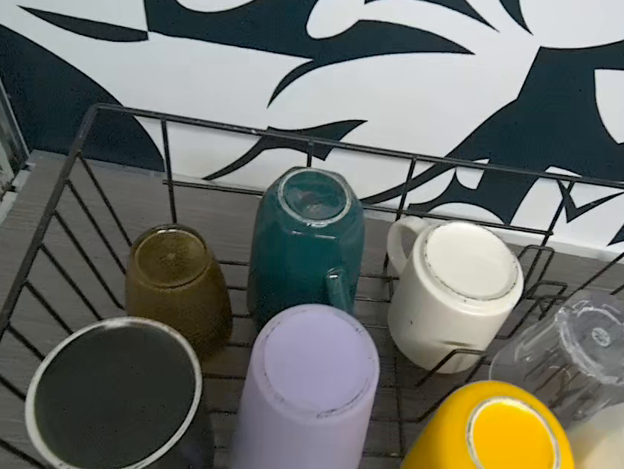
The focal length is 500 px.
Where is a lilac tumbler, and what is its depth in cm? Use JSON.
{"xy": [305, 406], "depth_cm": 22.3}
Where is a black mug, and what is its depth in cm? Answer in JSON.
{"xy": [117, 419], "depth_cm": 23.7}
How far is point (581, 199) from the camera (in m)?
0.548
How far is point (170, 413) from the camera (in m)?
0.242
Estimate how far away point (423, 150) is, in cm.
50.9
